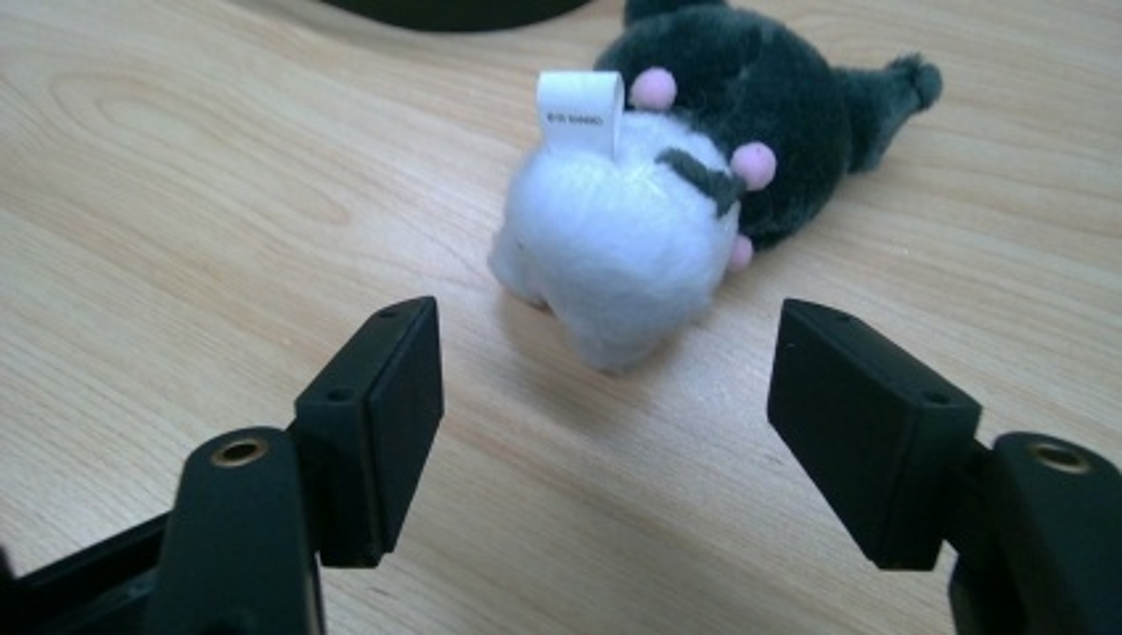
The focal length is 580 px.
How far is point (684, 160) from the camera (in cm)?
12.0
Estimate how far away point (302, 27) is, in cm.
21.0
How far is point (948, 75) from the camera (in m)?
0.20
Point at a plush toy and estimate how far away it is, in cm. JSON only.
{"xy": [752, 123], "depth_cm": 13.2}
